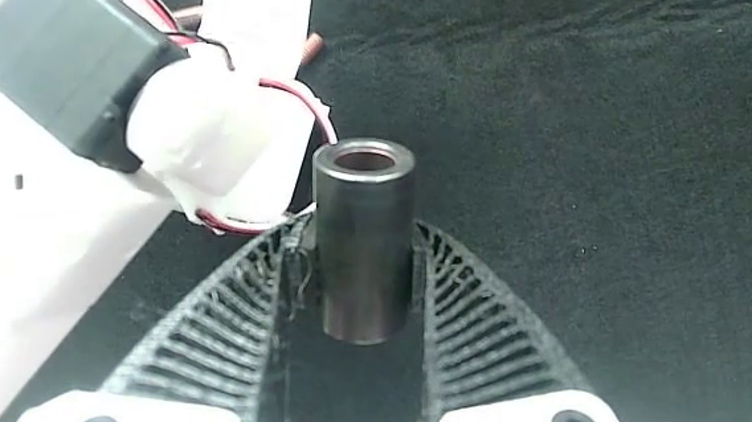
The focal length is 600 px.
The real width of the dark sleeve is roughly 1.8 centimetres.
The camera's distance to the dark sleeve comes out to 10.9 centimetres.
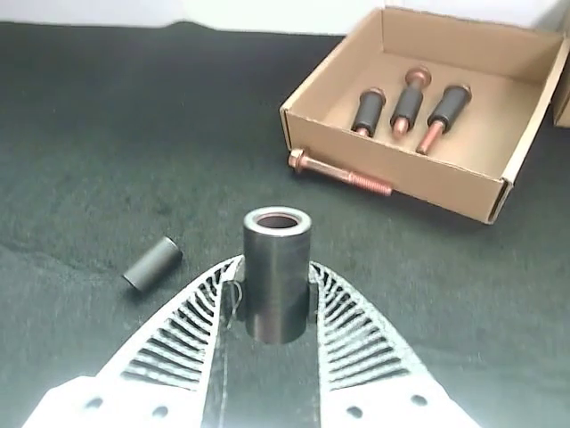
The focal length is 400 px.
The real width of the spare sleeve at (151, 264) is roughly 2.0 centimetres.
The camera's distance to the dark sleeve at (277, 272) comes out to 11.1 centimetres.
